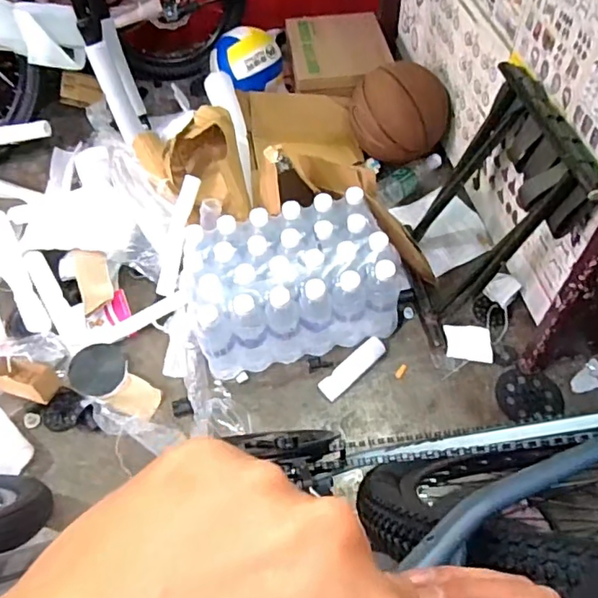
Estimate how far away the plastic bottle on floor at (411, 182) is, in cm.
131.6
